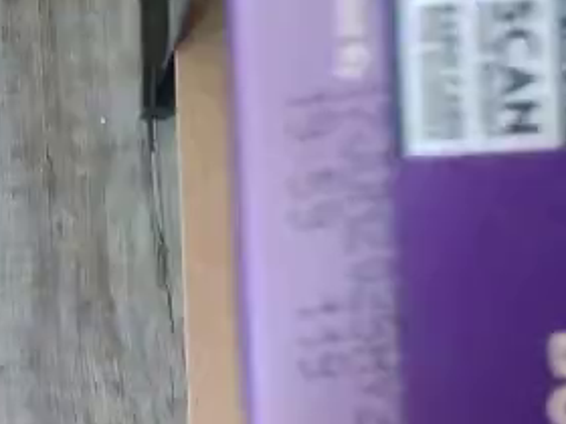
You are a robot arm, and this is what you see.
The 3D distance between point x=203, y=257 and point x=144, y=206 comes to 0.08 metres.
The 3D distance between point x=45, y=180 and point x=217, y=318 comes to 0.09 metres.
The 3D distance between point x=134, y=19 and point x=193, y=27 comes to 0.08 metres.
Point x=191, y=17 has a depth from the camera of 0.30 metres.
